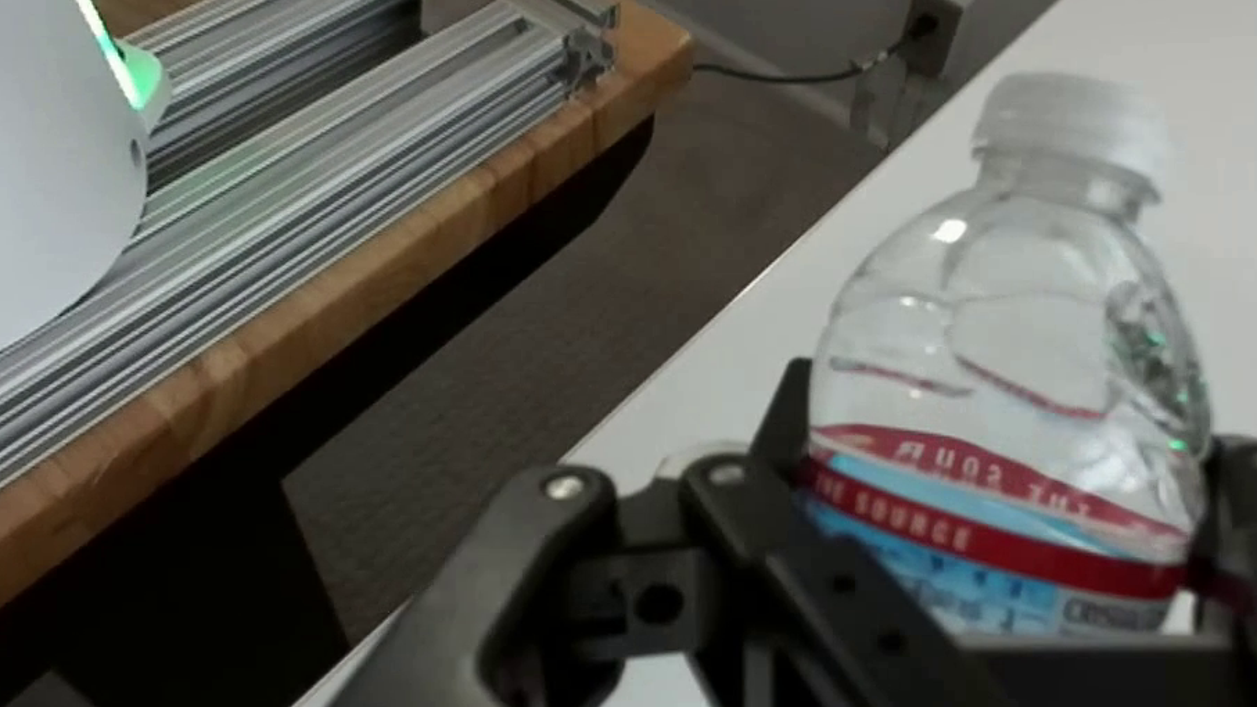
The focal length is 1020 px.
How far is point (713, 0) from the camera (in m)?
1.71
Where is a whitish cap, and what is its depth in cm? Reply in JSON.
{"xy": [1076, 121], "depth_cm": 13.5}
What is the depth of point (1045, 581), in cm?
12.0
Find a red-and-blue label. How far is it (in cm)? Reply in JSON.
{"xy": [988, 520], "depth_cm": 12.1}
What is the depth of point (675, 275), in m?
1.44
